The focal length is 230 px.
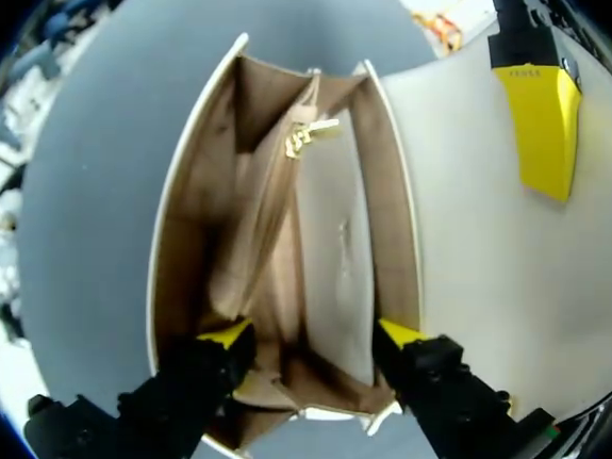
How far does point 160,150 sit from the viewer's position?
0.162 metres

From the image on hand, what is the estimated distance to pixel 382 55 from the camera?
0.270 metres

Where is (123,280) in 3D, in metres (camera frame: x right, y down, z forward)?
(-0.152, 0.040, 0.140)

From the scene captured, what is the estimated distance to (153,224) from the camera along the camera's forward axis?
0.510 ft

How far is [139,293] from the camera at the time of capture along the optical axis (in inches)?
5.67

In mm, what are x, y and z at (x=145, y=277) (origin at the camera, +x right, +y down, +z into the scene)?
(-131, 37, 148)

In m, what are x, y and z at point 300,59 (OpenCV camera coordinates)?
(-0.009, -0.207, 0.219)

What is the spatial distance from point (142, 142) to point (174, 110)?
0.043 m

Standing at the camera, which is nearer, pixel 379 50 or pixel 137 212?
pixel 137 212

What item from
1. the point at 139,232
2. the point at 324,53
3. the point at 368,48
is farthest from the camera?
the point at 368,48

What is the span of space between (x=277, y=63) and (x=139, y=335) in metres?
0.306

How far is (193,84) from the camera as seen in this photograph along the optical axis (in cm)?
17.6

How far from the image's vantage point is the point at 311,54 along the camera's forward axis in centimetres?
22.5

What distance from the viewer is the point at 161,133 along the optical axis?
16.3 centimetres

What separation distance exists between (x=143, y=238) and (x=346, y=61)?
31.1 centimetres

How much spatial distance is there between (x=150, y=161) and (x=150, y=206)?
4.1cm

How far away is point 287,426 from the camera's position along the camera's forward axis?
0.539 ft

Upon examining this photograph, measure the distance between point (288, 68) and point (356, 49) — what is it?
5.16 inches

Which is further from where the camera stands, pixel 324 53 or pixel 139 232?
pixel 324 53

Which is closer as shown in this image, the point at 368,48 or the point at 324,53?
the point at 324,53

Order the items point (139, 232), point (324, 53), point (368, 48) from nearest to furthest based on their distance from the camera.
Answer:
point (139, 232), point (324, 53), point (368, 48)

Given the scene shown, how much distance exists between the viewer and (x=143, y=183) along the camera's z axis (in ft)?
0.508

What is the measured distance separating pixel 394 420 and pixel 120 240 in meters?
0.368
